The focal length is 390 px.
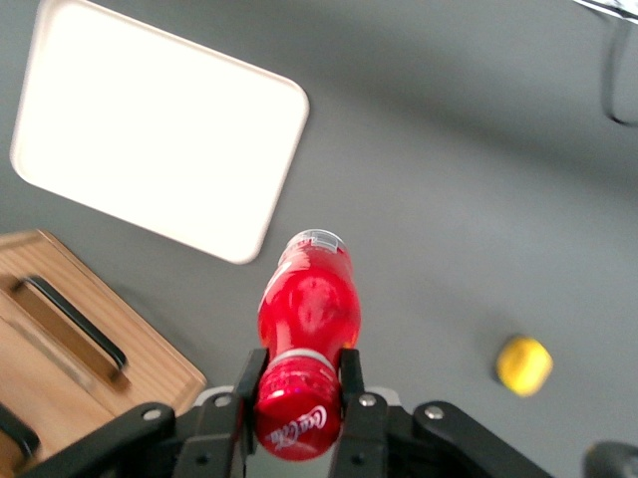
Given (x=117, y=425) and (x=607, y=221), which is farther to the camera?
(x=607, y=221)

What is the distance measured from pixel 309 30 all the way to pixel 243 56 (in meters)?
0.094

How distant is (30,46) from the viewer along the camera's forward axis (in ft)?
1.719

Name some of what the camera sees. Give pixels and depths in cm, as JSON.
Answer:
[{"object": "tray", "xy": [151, 129], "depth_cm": 53.7}, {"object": "bottle", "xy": [308, 300], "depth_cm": 15.4}]

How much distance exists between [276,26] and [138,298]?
438mm

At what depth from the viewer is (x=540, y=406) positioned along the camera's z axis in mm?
572

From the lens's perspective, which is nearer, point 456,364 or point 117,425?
point 117,425

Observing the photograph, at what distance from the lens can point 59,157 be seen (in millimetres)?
550

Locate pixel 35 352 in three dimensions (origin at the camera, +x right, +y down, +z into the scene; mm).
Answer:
(-324, 127, 428)

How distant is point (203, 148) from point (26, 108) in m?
0.261

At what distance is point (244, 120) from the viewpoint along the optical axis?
1.730ft

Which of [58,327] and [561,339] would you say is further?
[561,339]

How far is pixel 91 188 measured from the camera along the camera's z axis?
0.555 metres

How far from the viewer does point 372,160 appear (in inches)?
20.77

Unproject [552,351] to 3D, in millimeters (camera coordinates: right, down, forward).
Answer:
(335, 163, 556)

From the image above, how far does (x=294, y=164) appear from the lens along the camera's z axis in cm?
53.4

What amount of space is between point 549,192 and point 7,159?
77.1 cm

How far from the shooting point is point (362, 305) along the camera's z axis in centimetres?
56.1
